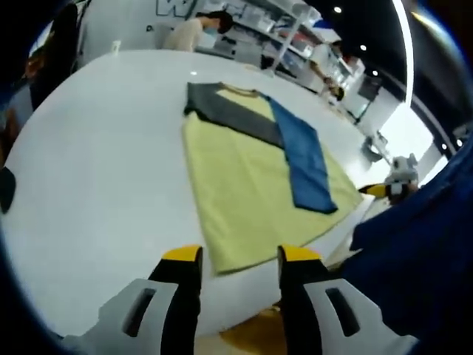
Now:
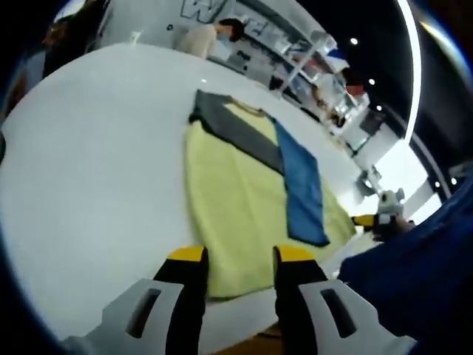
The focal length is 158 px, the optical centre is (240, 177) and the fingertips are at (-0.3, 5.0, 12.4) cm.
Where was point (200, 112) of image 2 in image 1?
[194, 104]
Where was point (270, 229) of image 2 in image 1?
[275, 202]
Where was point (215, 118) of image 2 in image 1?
[209, 106]
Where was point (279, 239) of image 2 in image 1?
[285, 210]
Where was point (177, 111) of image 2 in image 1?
[171, 106]
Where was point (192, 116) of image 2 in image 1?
[187, 108]
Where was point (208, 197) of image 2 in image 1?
[211, 180]
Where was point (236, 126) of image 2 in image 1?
[231, 110]
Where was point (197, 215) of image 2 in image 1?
[202, 197]
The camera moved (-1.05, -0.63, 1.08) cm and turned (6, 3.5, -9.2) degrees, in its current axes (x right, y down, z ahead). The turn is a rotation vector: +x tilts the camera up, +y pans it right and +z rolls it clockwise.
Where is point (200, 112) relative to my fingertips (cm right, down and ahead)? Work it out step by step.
Match in image 1: (194, 104)
Lens distortion: too large to triangulate
Estimated depth ≈ 24.7 cm
Right of the camera ≈ -6.8 cm
Down from the camera ≈ -11.1 cm
From the fingertips = (right, down, depth) - fingertips = (-6.8, -11.1, 24.7) - (-0.3, 5.0, 12.4) = (-6.5, -16.1, 12.3) cm
Is that point where the fingertips would close? no
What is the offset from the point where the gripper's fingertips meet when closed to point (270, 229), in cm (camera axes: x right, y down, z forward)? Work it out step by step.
Match in image 1: (275, 202)
Lens distortion: small
Corrected for the turn = (275, 202) rotated by (-6, -3.5, 9.2) degrees = (260, 224)
Disparity in x = 260 - 270 = -10 px
Pixels from centre = 260 - 240 = 20 px
Depth = (focal length × move right - pixels from centre × move ahead) / disparity = (158 × (-1.05) - 20 × 1.08) / (-10) = (-165.9 - 21.6) / (-10) = -187.5 / (-10) = 18.8 cm
Right of the camera ≈ 3.7 cm
Down from the camera ≈ 6.5 cm
From the fingertips = (right, down, depth) - fingertips = (3.7, 6.5, 18.8) - (-0.3, 5.0, 12.4) = (4.0, 1.5, 6.4) cm
Is that point where the fingertips would close? no
